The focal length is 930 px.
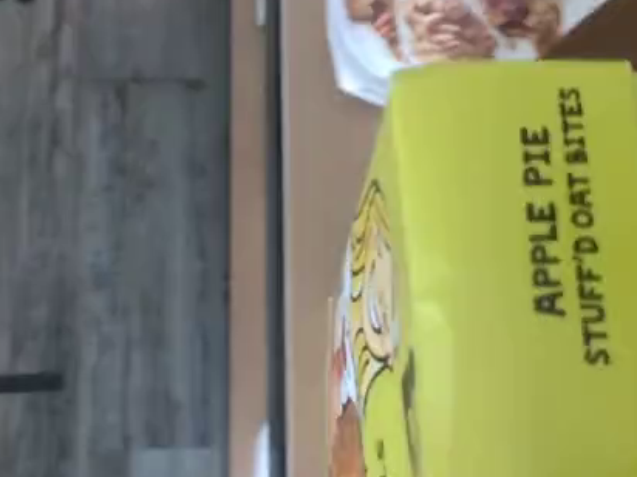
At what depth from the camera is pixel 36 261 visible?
1.001 meters

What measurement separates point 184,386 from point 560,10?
818 millimetres

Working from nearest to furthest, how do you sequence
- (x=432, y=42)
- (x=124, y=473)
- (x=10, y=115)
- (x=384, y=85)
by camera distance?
(x=432, y=42) → (x=384, y=85) → (x=124, y=473) → (x=10, y=115)

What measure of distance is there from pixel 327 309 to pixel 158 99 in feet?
2.742

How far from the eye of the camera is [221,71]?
109.7 centimetres

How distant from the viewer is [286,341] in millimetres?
280

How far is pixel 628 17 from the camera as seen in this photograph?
325 millimetres

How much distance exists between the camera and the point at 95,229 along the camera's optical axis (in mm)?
1020

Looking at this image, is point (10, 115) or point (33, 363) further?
point (10, 115)

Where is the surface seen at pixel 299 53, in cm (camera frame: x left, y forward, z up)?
(0.6, 30.7, 6.1)

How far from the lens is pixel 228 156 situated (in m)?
1.065

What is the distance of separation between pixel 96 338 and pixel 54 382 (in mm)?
61

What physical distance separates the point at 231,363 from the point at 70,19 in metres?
0.464

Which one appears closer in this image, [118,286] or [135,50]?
[118,286]

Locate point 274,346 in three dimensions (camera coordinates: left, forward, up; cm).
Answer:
(1.5, 30.9, -3.6)

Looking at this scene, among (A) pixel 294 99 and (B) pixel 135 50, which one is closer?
(A) pixel 294 99

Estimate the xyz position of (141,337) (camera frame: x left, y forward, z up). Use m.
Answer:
(0.189, 0.991, -0.106)

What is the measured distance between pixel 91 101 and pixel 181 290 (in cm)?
24.7

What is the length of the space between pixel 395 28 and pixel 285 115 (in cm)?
5.4

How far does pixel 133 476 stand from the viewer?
3.110ft

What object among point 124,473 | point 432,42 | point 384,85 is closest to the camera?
point 432,42

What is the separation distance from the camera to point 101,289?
1.001 m

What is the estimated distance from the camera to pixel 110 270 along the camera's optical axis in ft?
3.307
